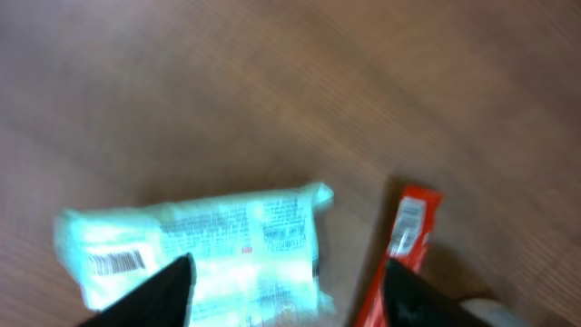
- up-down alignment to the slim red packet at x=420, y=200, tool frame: Down by 2.1 cm.
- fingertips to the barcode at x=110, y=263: 9.7 cm.
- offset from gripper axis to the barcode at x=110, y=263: Left by 8.5 cm and down by 3.1 cm.
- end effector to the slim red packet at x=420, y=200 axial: 7.8 cm.
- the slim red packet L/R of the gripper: Right.
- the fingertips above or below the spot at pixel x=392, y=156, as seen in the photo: Below.
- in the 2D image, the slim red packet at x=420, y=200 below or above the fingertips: Above.
